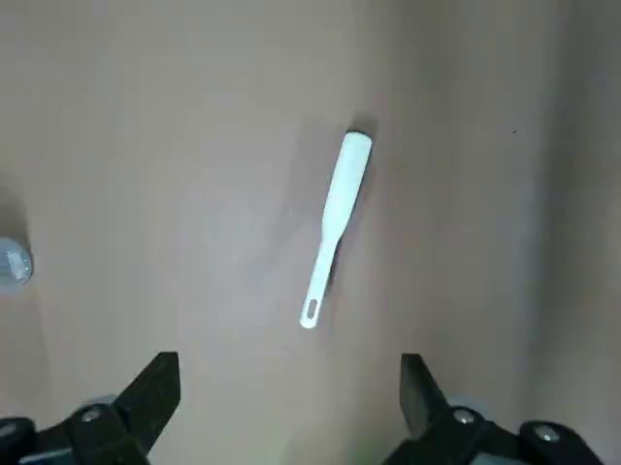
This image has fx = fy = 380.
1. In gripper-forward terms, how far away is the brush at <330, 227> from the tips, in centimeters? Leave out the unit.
37.7
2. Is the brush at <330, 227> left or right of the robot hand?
right
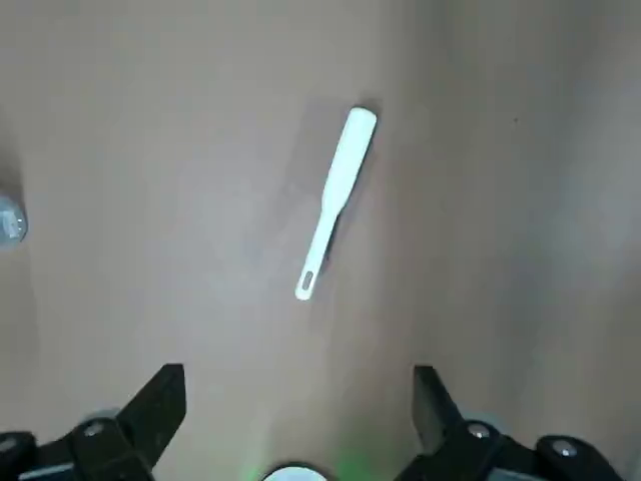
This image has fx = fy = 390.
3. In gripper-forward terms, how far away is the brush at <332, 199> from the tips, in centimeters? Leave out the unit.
40.5
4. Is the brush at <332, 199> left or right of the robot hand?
right
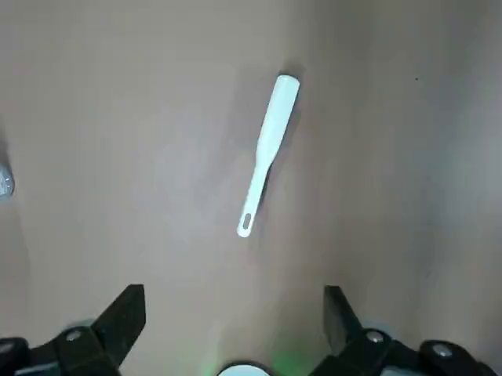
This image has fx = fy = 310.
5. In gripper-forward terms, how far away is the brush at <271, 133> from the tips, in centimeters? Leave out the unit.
36.7
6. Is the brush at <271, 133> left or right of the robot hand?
right
